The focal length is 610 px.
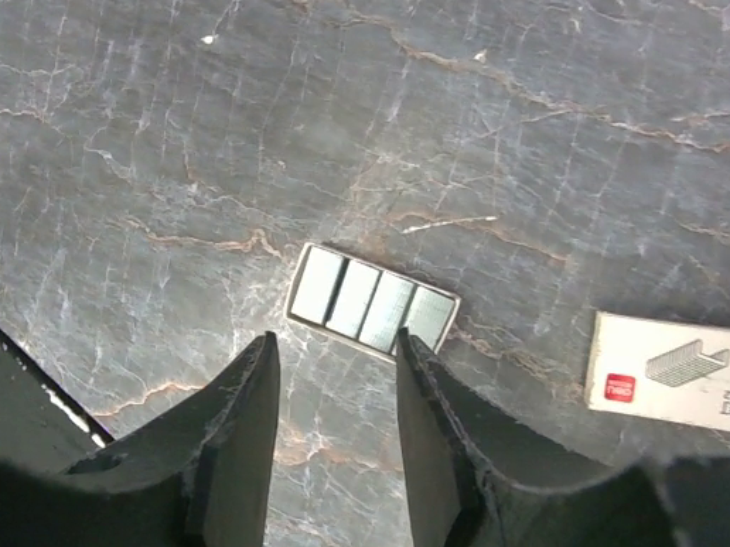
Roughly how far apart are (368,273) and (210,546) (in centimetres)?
15.4

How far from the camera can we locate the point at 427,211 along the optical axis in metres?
0.221

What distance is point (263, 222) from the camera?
236 mm

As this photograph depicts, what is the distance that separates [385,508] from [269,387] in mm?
133

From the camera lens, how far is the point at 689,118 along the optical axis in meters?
0.199

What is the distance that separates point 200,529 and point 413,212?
6.68 inches

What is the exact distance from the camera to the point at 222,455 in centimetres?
7.7

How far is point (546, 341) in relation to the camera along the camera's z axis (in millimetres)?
213

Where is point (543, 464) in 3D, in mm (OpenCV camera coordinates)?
(21, 23, 73)

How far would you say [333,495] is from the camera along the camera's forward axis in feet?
0.772

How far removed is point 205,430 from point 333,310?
136mm

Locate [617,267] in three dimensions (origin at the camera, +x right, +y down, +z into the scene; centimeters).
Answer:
(8.4, -0.2, 20.6)

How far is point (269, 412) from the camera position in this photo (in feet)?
0.388

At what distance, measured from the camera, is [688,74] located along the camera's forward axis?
0.650 feet

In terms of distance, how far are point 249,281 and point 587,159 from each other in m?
0.131

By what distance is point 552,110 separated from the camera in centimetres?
20.9

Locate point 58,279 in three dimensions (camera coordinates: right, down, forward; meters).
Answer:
(-0.134, 0.002, 0.261)

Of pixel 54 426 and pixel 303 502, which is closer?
pixel 303 502

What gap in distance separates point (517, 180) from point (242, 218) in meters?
0.104

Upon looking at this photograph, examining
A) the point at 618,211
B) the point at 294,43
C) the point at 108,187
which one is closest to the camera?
the point at 618,211

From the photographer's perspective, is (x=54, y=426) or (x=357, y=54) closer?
(x=357, y=54)

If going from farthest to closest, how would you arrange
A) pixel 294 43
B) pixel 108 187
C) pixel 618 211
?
pixel 108 187 > pixel 294 43 > pixel 618 211

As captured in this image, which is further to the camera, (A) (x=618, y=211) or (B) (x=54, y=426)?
(B) (x=54, y=426)
